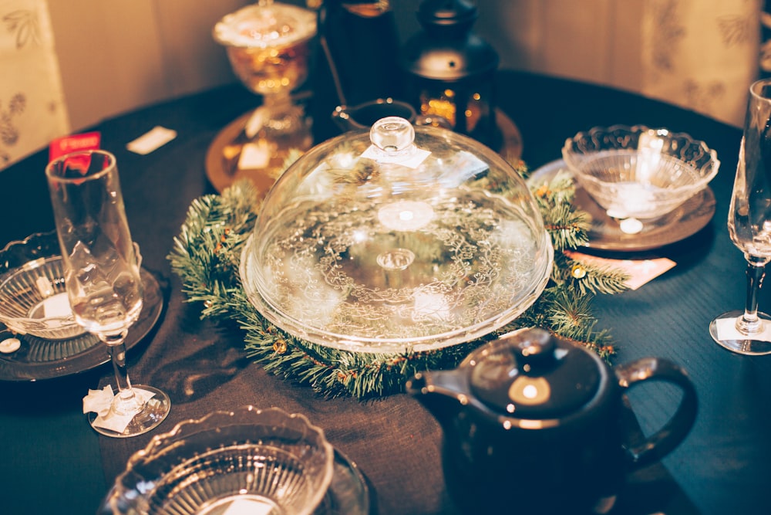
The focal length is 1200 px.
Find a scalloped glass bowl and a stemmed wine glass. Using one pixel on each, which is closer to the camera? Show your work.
Scalloped glass bowl: pixel (639, 168), depth ≈ 128.4 cm
Stemmed wine glass: pixel (103, 276), depth ≈ 99.8 cm
Depths: 99.8 < 128.4
Closer to the camera: stemmed wine glass
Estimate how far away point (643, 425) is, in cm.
98.3
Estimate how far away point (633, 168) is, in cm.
128.8
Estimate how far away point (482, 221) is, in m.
1.170
